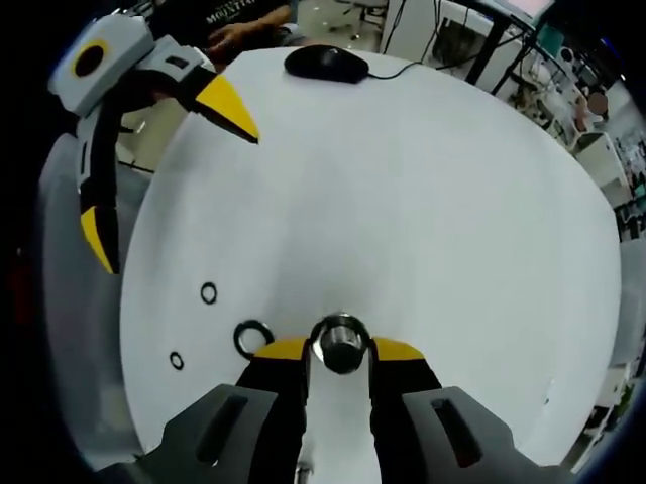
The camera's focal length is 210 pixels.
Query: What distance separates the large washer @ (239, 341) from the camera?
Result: about 14.8 centimetres
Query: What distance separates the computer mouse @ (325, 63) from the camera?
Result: about 19.0 centimetres
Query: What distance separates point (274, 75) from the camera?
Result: about 21.4 centimetres
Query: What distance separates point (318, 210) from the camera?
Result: about 17.0 centimetres
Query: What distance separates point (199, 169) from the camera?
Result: about 18.1 centimetres
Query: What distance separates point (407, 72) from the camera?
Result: about 21.6 centimetres
